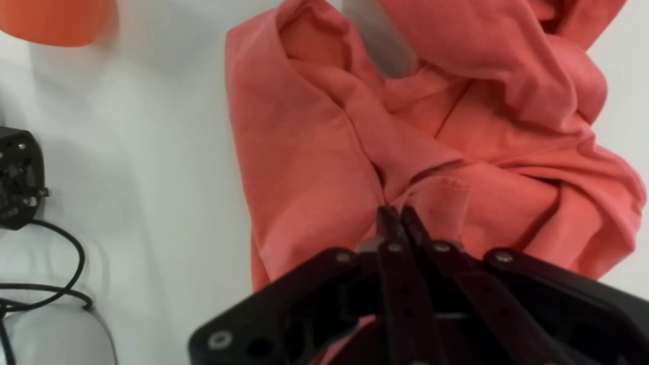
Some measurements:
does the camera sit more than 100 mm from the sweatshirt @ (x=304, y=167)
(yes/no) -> Yes.
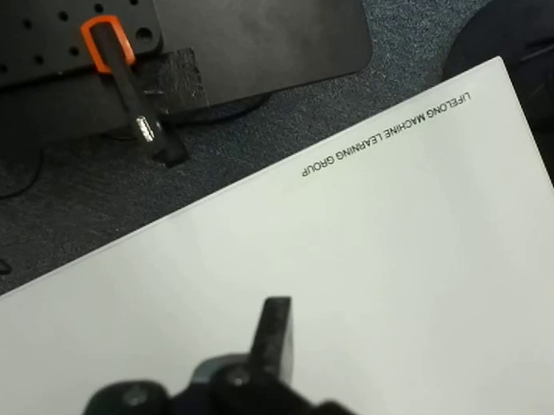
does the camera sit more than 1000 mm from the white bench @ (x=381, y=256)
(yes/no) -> No.
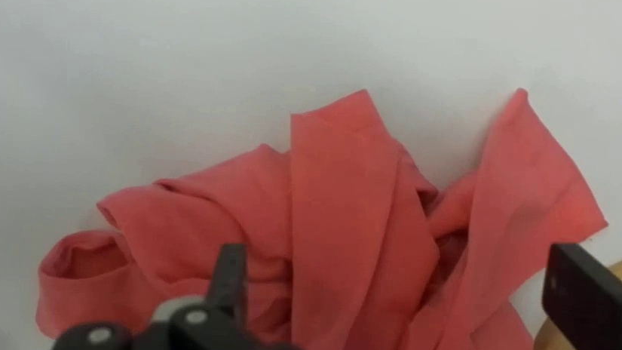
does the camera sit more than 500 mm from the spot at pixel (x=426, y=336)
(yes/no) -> No.
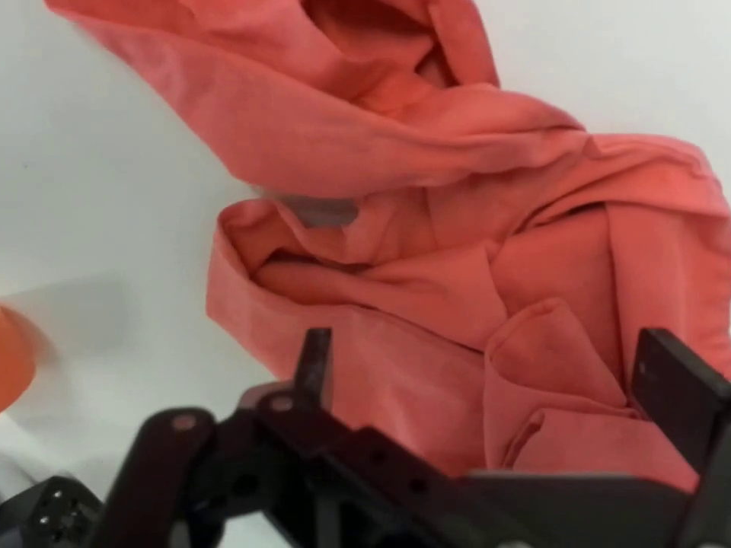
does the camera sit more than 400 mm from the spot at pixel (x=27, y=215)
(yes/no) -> No.
